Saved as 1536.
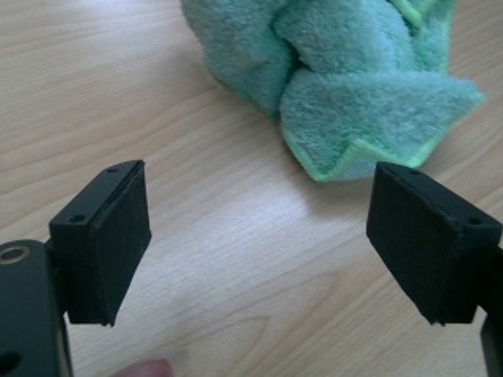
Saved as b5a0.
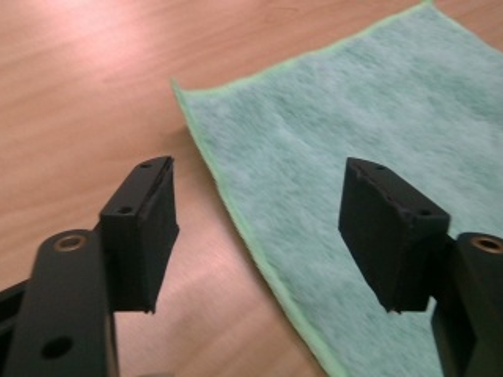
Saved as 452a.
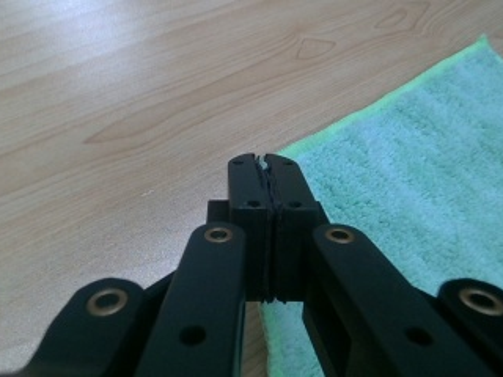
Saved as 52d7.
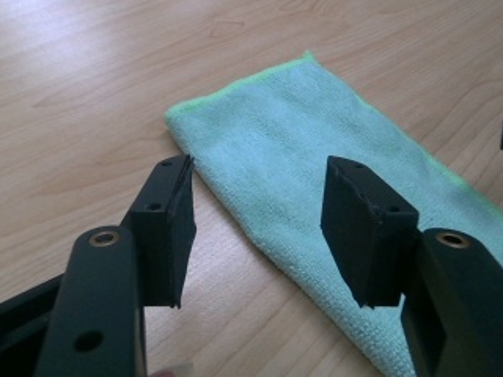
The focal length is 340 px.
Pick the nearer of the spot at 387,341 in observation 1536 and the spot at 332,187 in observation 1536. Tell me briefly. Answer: The spot at 387,341 in observation 1536 is closer to the camera.
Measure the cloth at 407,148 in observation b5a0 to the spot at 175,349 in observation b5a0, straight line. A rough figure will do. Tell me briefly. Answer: My estimate is 162 mm.
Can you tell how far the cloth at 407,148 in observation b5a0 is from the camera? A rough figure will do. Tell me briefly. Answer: Roughly 199 mm.
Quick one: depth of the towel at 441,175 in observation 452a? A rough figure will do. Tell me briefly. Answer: The camera is 175 mm from the towel at 441,175 in observation 452a.
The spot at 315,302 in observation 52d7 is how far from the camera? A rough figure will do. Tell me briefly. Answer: The camera is 154 mm from the spot at 315,302 in observation 52d7.
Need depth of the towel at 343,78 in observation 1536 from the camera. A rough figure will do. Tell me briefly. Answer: I'd estimate 155 mm.
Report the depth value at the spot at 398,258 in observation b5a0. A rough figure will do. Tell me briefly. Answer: I'd say 66 mm.
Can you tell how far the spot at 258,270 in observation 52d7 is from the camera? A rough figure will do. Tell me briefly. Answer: It's roughly 160 mm from the lens.
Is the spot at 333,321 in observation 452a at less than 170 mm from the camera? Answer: Yes
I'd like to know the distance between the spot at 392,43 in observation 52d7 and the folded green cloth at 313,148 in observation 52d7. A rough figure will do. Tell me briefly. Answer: Approximately 141 mm.
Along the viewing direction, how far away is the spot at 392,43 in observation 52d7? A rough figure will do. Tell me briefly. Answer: 272 mm, roughly.
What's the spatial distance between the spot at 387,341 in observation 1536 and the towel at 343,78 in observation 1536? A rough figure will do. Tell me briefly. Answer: My estimate is 117 mm.
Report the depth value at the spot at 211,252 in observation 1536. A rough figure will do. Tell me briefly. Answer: Around 160 mm.
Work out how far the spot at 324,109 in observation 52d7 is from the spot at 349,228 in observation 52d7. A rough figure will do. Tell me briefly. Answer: Roughly 139 mm.
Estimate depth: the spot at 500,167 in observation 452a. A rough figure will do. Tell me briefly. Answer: It's 184 mm away.
